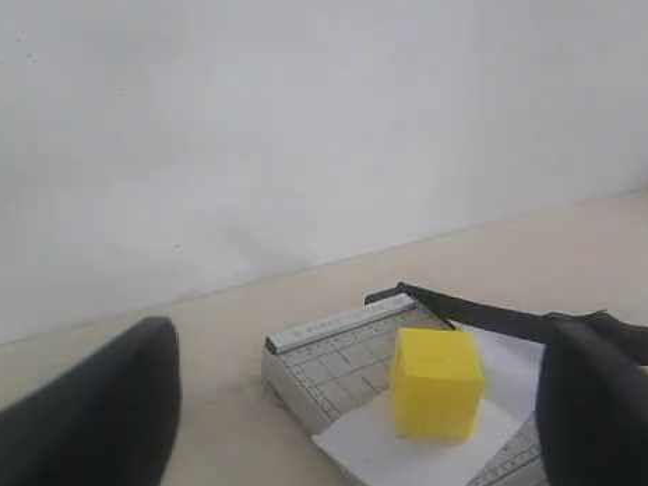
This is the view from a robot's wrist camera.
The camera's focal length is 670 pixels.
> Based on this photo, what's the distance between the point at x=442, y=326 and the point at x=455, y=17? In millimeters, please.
340 mm
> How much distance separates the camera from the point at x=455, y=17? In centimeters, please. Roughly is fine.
73 cm
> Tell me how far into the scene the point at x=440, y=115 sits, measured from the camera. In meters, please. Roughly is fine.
0.79 m
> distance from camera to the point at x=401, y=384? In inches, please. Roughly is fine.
21 in
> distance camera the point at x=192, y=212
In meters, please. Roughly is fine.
0.68 m
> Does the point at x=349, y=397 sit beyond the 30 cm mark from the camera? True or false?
True
